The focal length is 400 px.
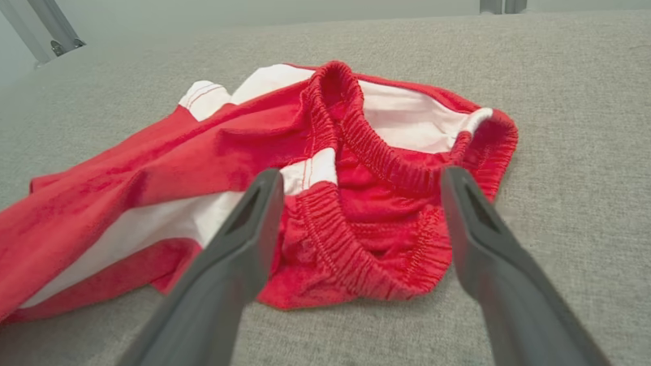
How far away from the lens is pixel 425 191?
185 mm

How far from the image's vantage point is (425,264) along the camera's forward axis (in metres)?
0.17

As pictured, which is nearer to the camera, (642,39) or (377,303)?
(377,303)

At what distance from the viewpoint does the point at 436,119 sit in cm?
22.3

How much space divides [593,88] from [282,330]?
9.27 inches

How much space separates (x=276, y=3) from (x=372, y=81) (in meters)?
0.60

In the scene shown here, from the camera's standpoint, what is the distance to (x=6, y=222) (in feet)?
0.66

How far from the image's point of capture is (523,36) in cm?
31.3

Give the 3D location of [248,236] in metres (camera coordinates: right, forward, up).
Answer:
(-0.016, 0.086, -0.011)

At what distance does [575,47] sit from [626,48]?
0.110ft

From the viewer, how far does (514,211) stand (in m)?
0.19

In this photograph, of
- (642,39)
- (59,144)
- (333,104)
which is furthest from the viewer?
(59,144)

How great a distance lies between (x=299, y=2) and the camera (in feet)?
2.37

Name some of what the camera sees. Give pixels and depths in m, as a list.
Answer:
- garment [349, 181]: 0.201 m

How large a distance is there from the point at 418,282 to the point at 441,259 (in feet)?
0.04

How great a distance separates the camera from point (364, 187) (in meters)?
0.20

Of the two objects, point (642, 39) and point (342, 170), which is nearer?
point (342, 170)

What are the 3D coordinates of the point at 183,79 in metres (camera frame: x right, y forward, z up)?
(-0.133, 0.380, 0.098)
